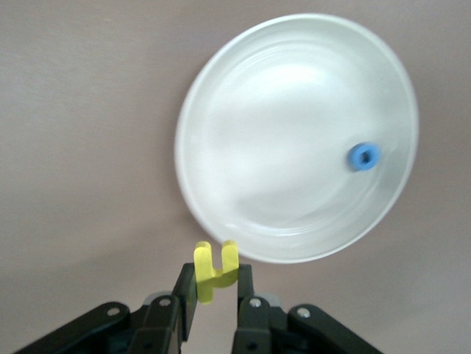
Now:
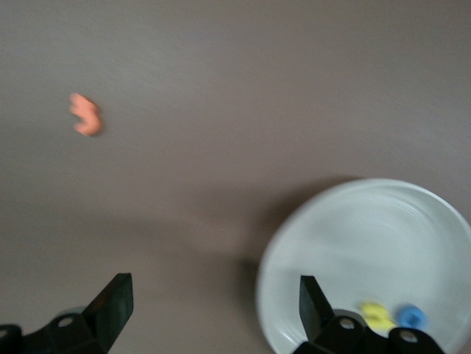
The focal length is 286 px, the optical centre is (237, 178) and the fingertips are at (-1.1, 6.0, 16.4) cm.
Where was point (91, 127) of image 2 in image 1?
out of view
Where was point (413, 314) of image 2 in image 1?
[362, 153]
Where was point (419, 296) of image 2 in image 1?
[360, 130]
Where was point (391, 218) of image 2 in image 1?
[293, 70]
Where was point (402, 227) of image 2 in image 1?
[309, 72]
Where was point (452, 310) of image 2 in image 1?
[397, 125]
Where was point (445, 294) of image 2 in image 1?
[383, 114]
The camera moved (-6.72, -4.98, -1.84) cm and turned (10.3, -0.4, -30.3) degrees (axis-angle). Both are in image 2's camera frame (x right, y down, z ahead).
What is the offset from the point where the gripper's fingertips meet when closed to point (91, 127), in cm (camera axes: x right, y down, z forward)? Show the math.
Same point in image 1: out of view, so can't triangulate
Depth ≈ 23.4 cm
Right of the camera = (x − centre x) × depth / focal length = (91 − 237) × 23.4 / 286 = -11.9 cm
Down from the camera = (y − centre y) × depth / focal length = (127 − 178) × 23.4 / 286 = -4.2 cm
Offset = (right, down, depth) − fingertips = (-11.9, -4.2, 23.4) − (-1.1, 6.0, 16.4) = (-10.8, -10.2, 7.0) cm
Would the fingertips close on that exact spot? no
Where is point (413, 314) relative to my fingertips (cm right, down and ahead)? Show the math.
Same point in image 1: (362, 153)
Lens distortion: small
Without the rotation = (362, 153) rotated by (-10.3, 0.4, 30.3) degrees = (349, 271)
Shift in x = 349 − 413 = -64 px
Pixels from centre = 349 − 237 = 112 px
Depth = (focal length × move right − pixels from centre × move ahead) / shift = (286 × (-6.72) − 112 × (-1.84)) / (-64) = (-1921.92 − (-206.08)) / (-64) = -1715.84 / (-64) = 26.8 cm
Right of the camera ≈ 16.7 cm
Down from the camera ≈ 12.9 cm
Offset = (right, down, depth) − fingertips = (16.7, 12.9, 26.8) − (-1.1, 6.0, 16.4) = (17.8, 6.9, 10.4) cm
Would the fingertips close on that exact spot? no
